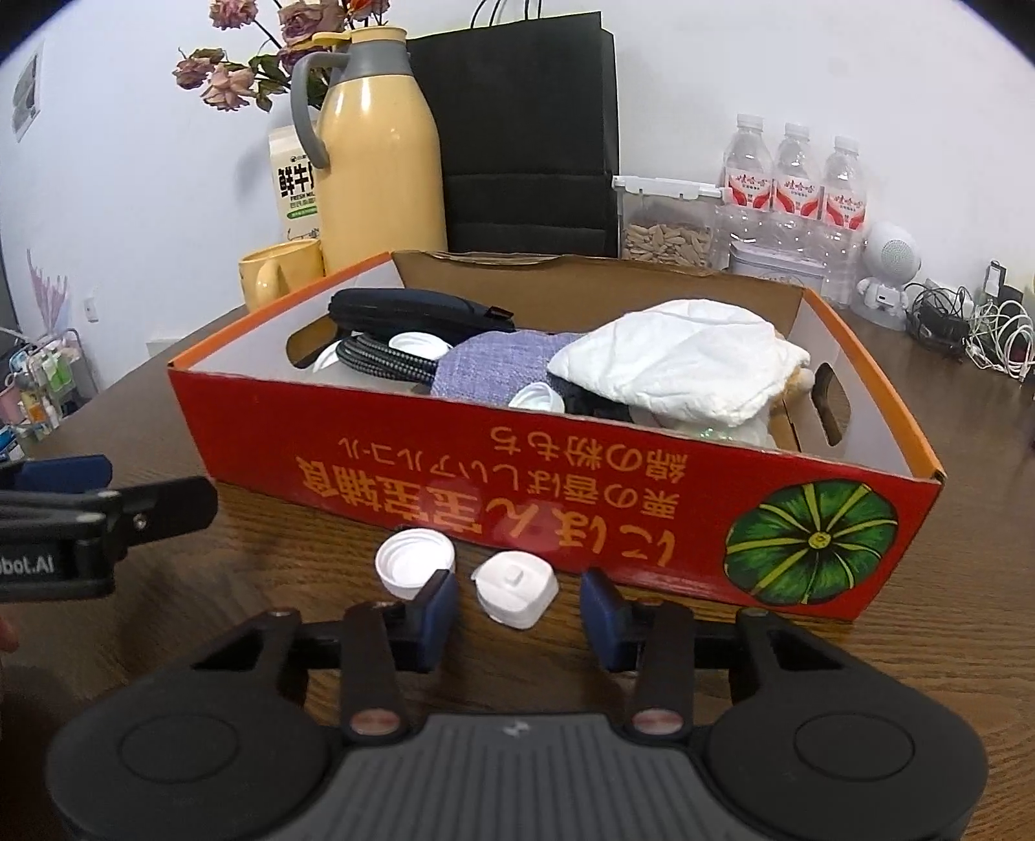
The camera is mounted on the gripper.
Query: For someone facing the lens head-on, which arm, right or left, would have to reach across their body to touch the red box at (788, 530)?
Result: right
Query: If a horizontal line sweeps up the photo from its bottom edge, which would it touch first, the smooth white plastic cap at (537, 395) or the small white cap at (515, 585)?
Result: the small white cap
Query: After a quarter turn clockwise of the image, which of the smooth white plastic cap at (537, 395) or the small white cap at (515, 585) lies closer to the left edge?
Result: the small white cap
